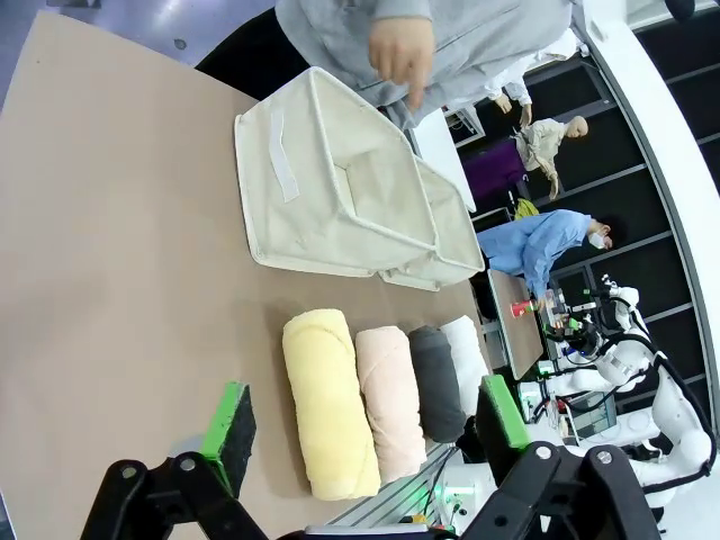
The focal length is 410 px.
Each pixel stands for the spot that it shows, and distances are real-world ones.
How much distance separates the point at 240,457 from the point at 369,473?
344mm

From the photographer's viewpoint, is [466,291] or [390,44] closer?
[390,44]

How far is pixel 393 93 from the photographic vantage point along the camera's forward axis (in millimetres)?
855

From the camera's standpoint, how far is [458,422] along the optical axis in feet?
2.18

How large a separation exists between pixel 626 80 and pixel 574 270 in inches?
90.83

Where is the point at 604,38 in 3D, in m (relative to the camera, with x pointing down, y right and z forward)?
(-2.762, 2.850, 3.556)

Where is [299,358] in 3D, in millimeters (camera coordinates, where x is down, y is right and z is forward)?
(88, -64, 430)

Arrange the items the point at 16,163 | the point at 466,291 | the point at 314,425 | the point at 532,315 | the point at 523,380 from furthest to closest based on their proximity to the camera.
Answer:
the point at 532,315, the point at 523,380, the point at 466,291, the point at 314,425, the point at 16,163

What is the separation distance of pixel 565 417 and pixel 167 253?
295.0cm

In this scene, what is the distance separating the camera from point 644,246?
375.7 cm

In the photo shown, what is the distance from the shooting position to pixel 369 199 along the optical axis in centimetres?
71.6

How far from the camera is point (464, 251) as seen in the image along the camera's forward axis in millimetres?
903

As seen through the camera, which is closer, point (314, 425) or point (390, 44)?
point (314, 425)

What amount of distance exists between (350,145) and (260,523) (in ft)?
1.87

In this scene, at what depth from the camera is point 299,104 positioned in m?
0.45

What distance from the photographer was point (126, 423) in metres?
0.28

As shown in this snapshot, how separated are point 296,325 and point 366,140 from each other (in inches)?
14.41

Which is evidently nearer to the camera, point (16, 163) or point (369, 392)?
point (16, 163)

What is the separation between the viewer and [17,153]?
24.7 centimetres

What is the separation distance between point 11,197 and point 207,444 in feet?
0.97

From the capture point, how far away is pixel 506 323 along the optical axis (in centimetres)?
207.5

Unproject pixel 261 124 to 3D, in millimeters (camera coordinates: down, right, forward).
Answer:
(-194, -125, 487)

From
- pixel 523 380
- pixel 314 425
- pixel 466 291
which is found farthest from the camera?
pixel 523 380
